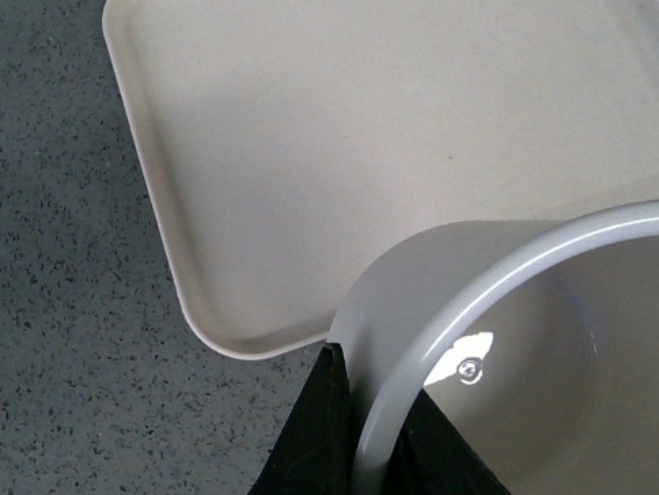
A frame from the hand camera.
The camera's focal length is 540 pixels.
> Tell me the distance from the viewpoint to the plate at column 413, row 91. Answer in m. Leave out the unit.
0.295
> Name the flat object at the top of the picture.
A cream-coloured tray
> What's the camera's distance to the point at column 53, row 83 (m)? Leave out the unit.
0.274
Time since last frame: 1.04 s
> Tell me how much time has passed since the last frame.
1.04 s have passed since the last frame.
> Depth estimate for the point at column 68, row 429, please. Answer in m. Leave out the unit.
0.229
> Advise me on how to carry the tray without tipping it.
Hold it level by its raised edges on opposite sides.
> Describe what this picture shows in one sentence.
A dark gripper is at the rim of a glossy white, rounded container above a cream tray with rounded corners, on a speckled grey surface.
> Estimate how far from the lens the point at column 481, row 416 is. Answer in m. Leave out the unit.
0.161
